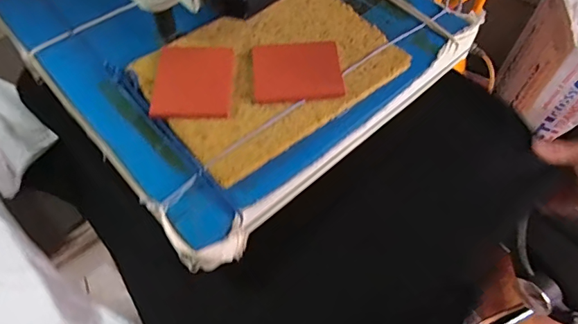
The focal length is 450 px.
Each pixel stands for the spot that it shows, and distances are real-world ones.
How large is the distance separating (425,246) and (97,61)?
16.48 inches

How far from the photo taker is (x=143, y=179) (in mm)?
424

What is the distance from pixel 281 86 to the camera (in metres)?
0.46

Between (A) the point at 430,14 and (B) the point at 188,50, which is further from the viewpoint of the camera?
(A) the point at 430,14

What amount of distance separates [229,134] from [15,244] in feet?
0.97

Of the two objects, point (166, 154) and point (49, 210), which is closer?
point (166, 154)

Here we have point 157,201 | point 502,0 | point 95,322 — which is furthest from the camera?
point 502,0

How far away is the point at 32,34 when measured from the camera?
0.53 m

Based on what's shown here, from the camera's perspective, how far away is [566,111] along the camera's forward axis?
1.25 metres

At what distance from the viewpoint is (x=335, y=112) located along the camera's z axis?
44.9 centimetres

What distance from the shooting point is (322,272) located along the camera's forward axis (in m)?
0.49

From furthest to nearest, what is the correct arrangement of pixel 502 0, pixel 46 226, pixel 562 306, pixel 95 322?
pixel 502 0 > pixel 562 306 > pixel 46 226 > pixel 95 322

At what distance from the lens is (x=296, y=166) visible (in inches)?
17.10

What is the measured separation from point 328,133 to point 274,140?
0.06m

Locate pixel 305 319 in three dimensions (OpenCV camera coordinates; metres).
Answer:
(0.017, 0.162, 0.468)

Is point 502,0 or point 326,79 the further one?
point 502,0

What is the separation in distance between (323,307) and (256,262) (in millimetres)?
86

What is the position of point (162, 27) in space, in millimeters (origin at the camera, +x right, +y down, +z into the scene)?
(-141, -150, 504)

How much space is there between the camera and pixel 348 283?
48.8 centimetres

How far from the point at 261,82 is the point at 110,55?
17.4cm

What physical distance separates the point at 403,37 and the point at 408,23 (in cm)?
4.0

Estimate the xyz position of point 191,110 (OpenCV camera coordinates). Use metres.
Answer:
(-0.096, -0.051, 0.444)

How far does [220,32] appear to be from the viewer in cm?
49.8
